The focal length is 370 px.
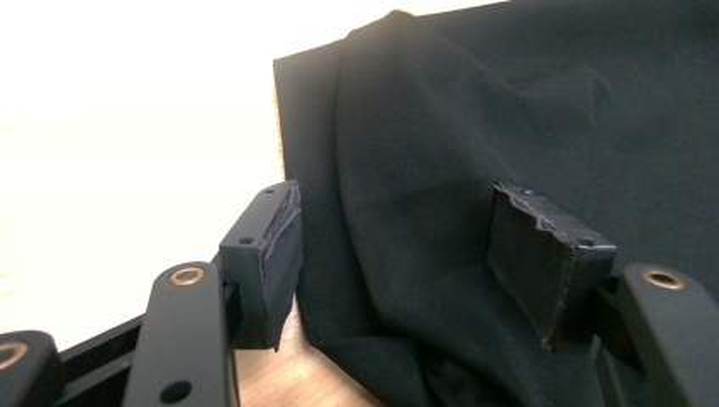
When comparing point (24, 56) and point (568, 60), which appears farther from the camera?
point (568, 60)

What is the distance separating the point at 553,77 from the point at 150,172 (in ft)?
0.584

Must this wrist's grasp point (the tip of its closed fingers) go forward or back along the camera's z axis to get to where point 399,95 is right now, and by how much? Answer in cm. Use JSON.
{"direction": "forward", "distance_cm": 2.8}

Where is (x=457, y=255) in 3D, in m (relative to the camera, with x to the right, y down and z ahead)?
(0.032, 0.017, 0.120)

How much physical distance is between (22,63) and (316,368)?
131mm

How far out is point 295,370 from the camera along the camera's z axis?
9.5 centimetres

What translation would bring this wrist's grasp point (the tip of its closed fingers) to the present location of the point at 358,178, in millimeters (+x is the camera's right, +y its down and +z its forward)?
(-10, -10, 15)

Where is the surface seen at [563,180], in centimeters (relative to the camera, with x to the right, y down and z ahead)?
(8.8, -1.0, 15.9)

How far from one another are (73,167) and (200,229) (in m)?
0.041

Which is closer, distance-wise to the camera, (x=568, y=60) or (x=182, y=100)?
(x=182, y=100)

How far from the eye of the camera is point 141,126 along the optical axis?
4.74 inches

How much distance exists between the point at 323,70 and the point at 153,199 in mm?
76

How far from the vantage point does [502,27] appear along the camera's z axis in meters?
0.175

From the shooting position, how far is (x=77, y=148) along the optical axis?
11.2 cm

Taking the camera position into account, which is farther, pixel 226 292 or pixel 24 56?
pixel 24 56

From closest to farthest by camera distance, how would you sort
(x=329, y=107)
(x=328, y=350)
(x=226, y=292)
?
1. (x=226, y=292)
2. (x=328, y=350)
3. (x=329, y=107)

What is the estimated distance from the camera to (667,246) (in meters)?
0.161

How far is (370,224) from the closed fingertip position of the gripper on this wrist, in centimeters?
1.1

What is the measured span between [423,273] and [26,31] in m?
0.150

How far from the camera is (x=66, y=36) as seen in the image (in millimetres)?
122

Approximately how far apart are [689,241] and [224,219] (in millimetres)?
196

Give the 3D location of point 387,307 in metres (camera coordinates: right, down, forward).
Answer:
(0.008, 0.029, 0.103)

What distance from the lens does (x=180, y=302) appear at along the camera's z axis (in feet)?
0.200

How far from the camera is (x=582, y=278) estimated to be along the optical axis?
71 mm

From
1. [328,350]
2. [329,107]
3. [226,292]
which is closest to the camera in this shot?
[226,292]

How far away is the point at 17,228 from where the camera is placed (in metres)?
0.101

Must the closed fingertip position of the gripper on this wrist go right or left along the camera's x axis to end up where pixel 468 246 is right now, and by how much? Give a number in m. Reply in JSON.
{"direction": "right", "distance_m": 0.026}
